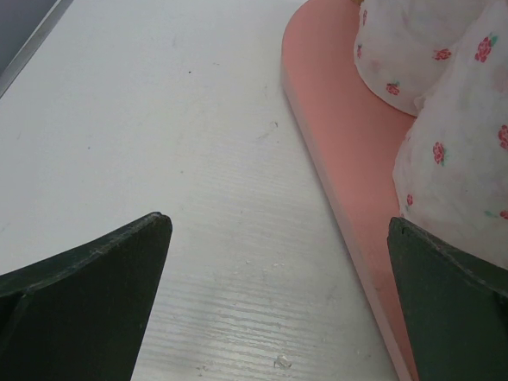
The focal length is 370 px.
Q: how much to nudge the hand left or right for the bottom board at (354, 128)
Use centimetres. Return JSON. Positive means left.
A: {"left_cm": -5}
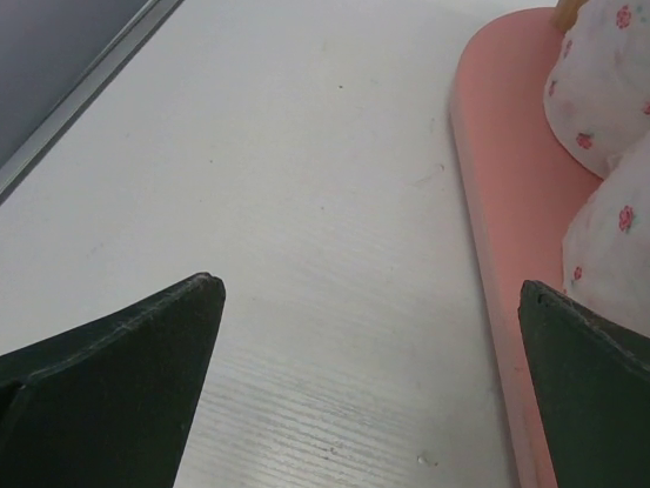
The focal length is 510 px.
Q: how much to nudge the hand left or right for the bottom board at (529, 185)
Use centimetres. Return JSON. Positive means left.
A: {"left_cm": -8}
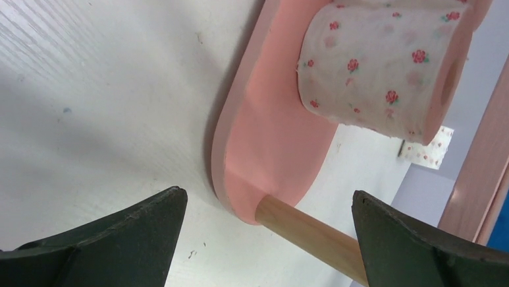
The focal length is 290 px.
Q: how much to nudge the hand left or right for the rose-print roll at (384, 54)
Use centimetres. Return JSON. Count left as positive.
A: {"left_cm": -8}
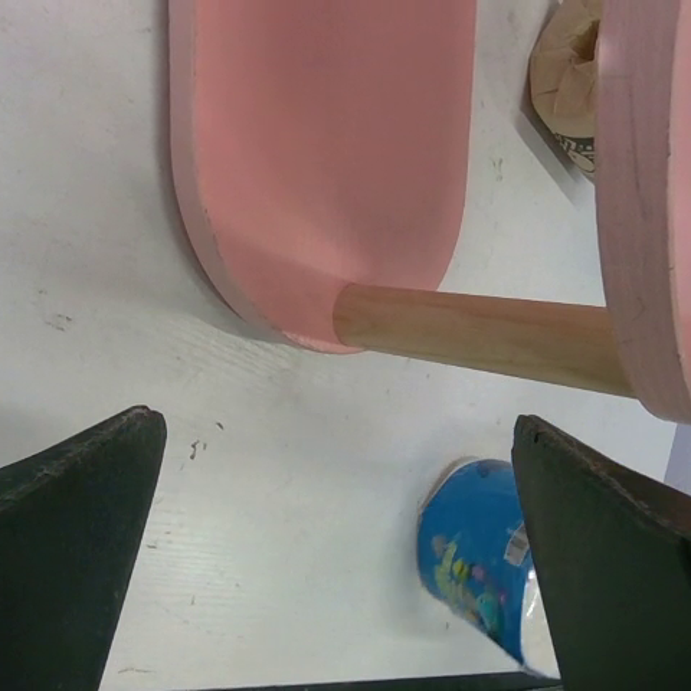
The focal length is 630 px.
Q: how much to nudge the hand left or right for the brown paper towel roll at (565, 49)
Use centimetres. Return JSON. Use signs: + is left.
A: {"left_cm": -14}
